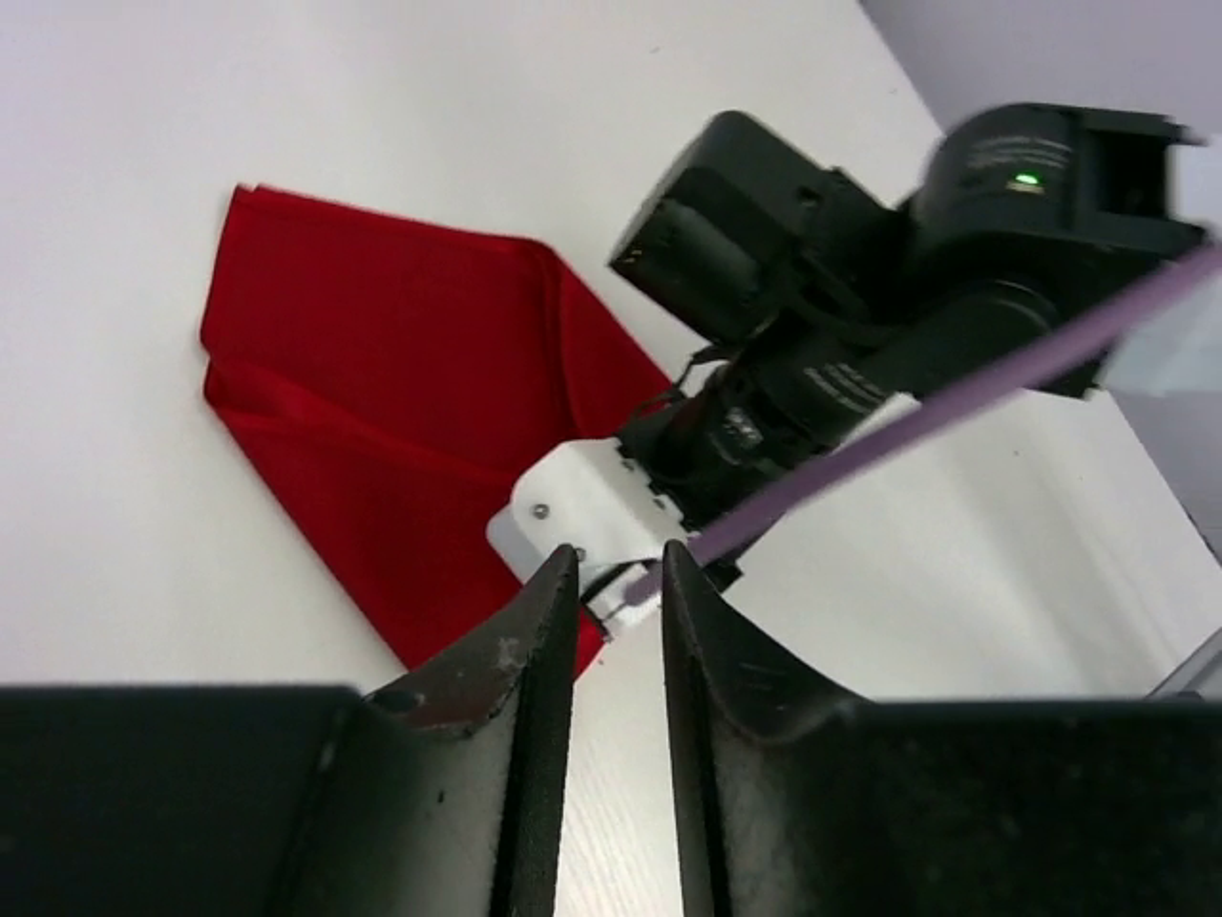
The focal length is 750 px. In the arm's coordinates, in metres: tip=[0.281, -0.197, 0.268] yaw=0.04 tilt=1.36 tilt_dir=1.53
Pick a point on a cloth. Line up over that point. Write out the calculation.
Cloth: at (401, 363)
Going straight down, the gripper lands at: (431, 721)
Gap right in the image ≈ -0.038 m
Gap up in the image ≈ 0.190 m
Image right, in the arm's axes = (cos(yaw), sin(yaw)) = (cos(0.04), sin(0.04)) = (0.999, 0.040)
Image up, in the arm's axes = (-sin(yaw), cos(yaw)) = (-0.040, 0.999)
Move = gap right × image right + gap up × image up = -0.038 × (0.999, 0.040) + 0.190 × (-0.040, 0.999) = (-0.046, 0.188) m
New position = tip + move = (0.281, -0.197) + (-0.046, 0.188) = (0.235, -0.009) m
Length of the move = √((-0.046)² + 0.188²) = 0.194 m
Lined up to begin with (within 0.02 m)? 0.194 ≥ 0.02, so no
